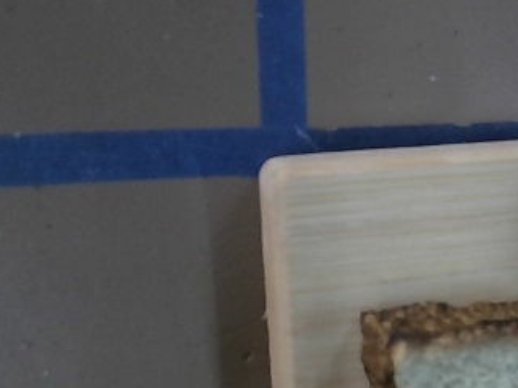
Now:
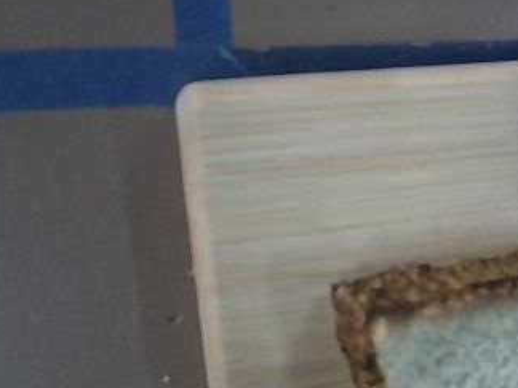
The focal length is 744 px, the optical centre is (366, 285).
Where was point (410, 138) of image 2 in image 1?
[456, 205]
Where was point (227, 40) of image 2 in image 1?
[303, 122]
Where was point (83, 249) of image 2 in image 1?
[176, 296]
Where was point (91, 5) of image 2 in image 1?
[194, 93]
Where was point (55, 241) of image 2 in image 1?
[152, 289]
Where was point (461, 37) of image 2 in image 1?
[497, 118]
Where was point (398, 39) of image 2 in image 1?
[445, 120]
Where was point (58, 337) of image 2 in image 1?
[150, 372]
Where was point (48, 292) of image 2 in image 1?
[144, 333]
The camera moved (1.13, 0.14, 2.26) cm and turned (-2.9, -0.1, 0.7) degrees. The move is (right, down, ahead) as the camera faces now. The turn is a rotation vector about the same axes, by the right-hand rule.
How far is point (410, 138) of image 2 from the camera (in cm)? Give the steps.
Match in image 1: (456, 205)
Lens distortion: small
With the camera's turn undone = (456, 205) rotated by (2.9, 0.1, -0.7) degrees = (457, 166)
Shift in x = 457 - 410 = 47 px
Pixels from centre = 457 - 366 = 91 px
Depth = (focal length * move right - pixels from centre * move ahead) / shift = (744 * 1.13 - 91 * 2.26) / 47 = (840.72 - 205.66) / 47 = 635.06 / 47 = 13.5 cm
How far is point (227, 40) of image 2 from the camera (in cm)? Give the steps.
Match in image 1: (303, 122)
Lens distortion: small
With the camera's turn undone = (303, 122) rotated by (2.9, 0.1, -0.7) degrees = (301, 83)
Shift in x = 301 - 227 = 74 px
Pixels from centre = 301 - 366 = -65 px
Depth = (focal length * move right - pixels from centre * move ahead) / shift = (744 * 1.13 - (-65) * 2.26) / 74 = (840.72 - (-146.9)) / 74 = 987.62 / 74 = 13.3 cm
